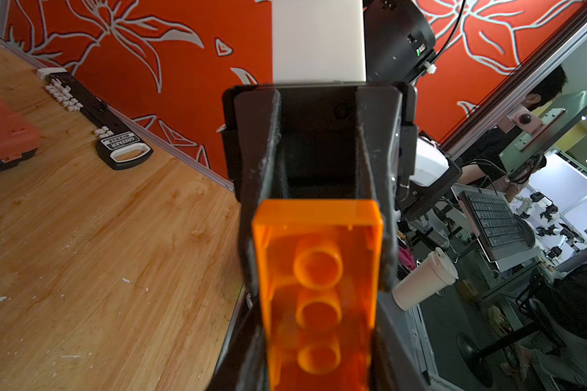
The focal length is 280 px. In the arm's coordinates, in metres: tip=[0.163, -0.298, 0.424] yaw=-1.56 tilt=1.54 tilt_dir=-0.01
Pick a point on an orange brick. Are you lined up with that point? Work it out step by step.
Orange brick: pixel (318, 295)
Where the gripper would land, going straight down: below the picture
Gap right in the picture ~ -0.013 m
Gap up in the picture ~ -0.010 m, after correcting for the viewing angle (in raw pixels, the point is above the landing spot)
Picture right, in the arm's axes = (cos(yaw), sin(yaw)) = (cos(-1.56), sin(-1.56)) = (0.011, -1.000)
Picture up, in the arm's axes = (-sin(yaw), cos(yaw)) = (1.000, 0.011)
Move = gap right * picture right + gap up * picture up = -0.013 * (0.011, -1.000) + (-0.010) * (1.000, 0.011) = (-0.010, 0.013) m
Target = tip + move = (0.163, -0.298) + (-0.010, 0.013) = (0.153, -0.285) m
Length of the move = sqrt((-0.010)**2 + 0.013**2) = 0.016 m
Lined up (within 0.02 m)? 0.016 < 0.02, so yes
